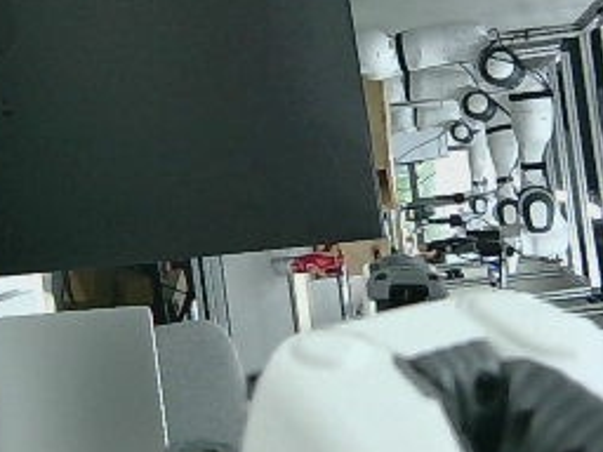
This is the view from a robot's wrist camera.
[INFO] more distant: the surface at (330, 184) or the surface at (451, 333): the surface at (330, 184)
[INFO] the surface at (107, 170) minus the surface at (505, 337) depth: 65.1 cm
[INFO] the surface at (12, 424) depth (from camera): 93.4 cm
[INFO] estimated depth of the surface at (118, 264): 80.2 cm
[INFO] depth of the surface at (109, 248): 79.3 cm
